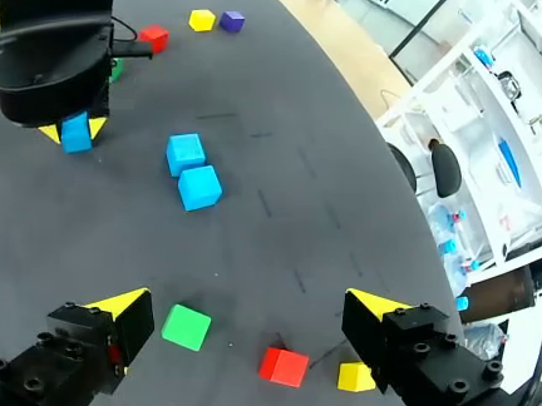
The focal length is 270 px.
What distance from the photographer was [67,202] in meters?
0.194

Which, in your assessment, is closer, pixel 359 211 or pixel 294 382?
pixel 294 382

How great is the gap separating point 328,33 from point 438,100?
167.9 centimetres

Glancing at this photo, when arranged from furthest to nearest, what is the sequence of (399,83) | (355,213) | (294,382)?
(399,83), (355,213), (294,382)

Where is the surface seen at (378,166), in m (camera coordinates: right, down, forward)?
(0.177, -0.061, 0.411)

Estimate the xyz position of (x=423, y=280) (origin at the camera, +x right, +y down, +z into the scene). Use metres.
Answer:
(0.242, 0.121, 0.357)

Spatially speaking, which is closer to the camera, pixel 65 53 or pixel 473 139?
pixel 65 53

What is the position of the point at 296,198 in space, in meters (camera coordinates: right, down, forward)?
(0.030, -0.005, 0.309)

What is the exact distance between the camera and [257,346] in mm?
222

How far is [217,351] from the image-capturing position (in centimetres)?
20.5

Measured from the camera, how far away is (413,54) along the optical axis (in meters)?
2.565

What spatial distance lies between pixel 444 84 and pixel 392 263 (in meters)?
1.299

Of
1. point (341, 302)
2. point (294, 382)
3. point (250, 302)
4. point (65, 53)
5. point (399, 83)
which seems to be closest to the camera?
point (65, 53)

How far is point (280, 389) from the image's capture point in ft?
0.694

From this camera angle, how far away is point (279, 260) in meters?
0.268

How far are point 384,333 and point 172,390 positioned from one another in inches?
7.62

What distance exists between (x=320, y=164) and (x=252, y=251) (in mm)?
158

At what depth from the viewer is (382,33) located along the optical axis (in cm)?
273.6

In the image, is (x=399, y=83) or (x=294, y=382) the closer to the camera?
(x=294, y=382)

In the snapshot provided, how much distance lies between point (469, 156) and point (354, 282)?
141.8cm

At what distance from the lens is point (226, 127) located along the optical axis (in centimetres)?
30.7

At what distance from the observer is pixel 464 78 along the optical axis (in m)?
1.222

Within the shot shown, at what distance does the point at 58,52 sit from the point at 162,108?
206 mm
